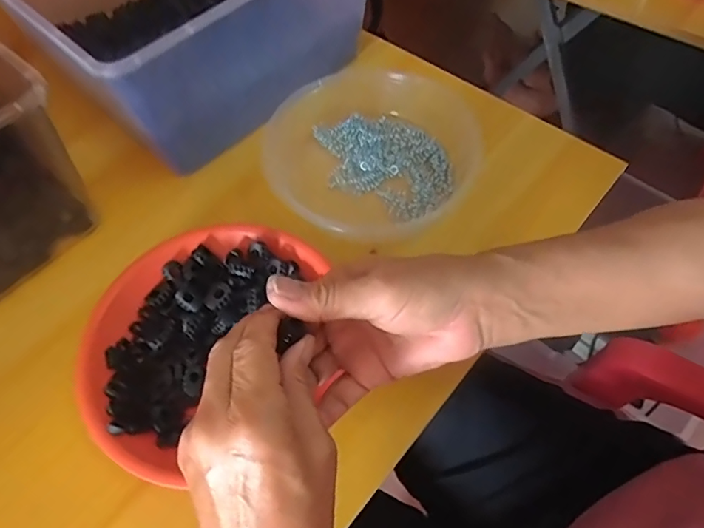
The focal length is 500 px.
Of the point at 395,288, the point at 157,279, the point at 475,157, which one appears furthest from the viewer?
the point at 475,157

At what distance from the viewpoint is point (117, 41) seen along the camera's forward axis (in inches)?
20.56

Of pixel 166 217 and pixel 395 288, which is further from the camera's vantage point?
pixel 166 217

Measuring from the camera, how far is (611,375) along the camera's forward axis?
0.44m

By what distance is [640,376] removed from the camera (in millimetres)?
416

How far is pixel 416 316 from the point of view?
26.0 cm

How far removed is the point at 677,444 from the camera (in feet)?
1.42

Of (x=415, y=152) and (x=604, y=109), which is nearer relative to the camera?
(x=415, y=152)

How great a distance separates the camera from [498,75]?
1168 mm

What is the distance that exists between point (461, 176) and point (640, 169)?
0.98 meters

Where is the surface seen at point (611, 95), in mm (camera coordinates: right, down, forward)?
(547, -354, 1046)

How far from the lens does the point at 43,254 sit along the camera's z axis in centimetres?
42.4

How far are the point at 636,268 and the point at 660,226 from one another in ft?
0.11

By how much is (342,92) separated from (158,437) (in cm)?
34.3

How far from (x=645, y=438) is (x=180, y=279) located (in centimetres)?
42.1

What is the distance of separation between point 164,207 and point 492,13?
0.95m

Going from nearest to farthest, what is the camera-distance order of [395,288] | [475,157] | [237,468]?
1. [237,468]
2. [395,288]
3. [475,157]

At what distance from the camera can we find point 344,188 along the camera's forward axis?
0.46 meters

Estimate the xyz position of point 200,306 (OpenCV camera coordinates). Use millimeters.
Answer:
(-113, 32, 373)

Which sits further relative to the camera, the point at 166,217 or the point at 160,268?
the point at 166,217

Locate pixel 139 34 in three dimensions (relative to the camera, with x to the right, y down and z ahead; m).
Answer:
(-0.223, -0.241, 0.522)

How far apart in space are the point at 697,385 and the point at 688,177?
95.1 centimetres

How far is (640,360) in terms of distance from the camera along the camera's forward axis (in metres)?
0.41
